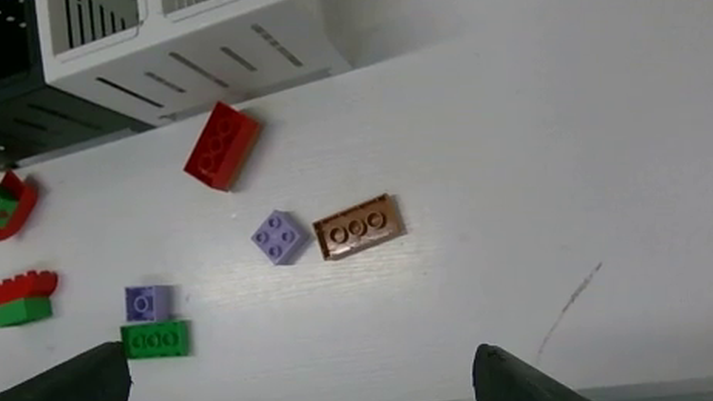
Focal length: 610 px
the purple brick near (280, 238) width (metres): 0.035
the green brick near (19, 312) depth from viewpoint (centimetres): 56.1
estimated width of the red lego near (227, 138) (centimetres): 3.9
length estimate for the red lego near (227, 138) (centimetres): 6.3
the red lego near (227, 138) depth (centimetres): 48.4
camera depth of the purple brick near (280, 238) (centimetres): 48.0
